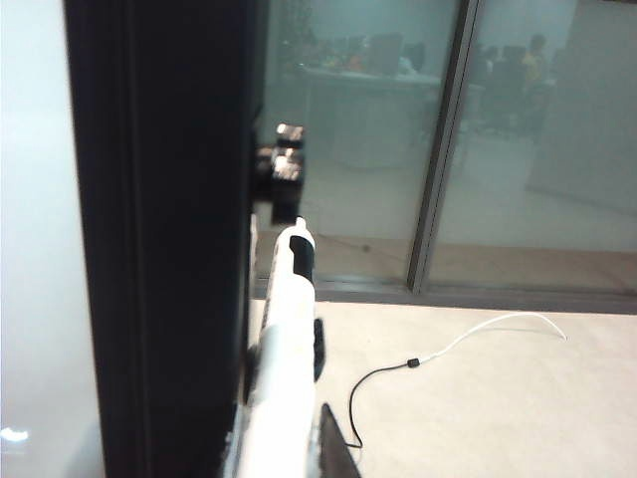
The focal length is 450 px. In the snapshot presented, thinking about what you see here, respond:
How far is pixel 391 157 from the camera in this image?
157.4cm

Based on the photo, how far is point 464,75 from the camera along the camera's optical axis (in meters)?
1.439

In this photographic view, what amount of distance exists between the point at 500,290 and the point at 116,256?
1909mm

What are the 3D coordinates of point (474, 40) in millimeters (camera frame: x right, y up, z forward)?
(459, 604, 1393)

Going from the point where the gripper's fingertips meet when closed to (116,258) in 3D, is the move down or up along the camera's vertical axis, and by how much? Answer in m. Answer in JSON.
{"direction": "up", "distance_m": 0.033}

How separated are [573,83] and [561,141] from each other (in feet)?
0.642

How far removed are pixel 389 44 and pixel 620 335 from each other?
1.434 m

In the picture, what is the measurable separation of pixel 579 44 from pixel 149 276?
1716 mm

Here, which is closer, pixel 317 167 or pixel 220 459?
pixel 220 459

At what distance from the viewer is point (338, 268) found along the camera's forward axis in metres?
1.749

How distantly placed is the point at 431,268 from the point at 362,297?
291 millimetres

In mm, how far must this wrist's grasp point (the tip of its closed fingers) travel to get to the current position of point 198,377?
20

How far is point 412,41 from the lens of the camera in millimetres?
1418

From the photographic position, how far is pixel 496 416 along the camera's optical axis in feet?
4.380

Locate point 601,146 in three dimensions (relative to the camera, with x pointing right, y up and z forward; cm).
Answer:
(97.8, 32.0, 160.4)

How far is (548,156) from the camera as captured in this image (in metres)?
1.605

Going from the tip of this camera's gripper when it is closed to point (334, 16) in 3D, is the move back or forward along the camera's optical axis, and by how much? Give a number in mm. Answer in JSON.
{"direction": "forward", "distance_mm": 1275}

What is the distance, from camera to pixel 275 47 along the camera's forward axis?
1.394m

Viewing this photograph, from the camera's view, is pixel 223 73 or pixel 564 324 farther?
pixel 564 324

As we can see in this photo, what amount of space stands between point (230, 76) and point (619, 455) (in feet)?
5.138

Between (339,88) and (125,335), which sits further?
(339,88)

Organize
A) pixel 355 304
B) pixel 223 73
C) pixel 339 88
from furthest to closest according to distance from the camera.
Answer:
pixel 355 304, pixel 339 88, pixel 223 73

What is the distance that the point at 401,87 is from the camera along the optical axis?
1.474 metres

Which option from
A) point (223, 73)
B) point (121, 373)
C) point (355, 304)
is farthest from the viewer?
point (355, 304)

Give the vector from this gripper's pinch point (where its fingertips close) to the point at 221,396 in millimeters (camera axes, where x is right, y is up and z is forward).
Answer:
(-14, 2, 4)

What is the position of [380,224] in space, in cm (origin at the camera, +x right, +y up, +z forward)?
(21.0, 4.8, 168.2)

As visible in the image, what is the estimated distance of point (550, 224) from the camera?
1.722m
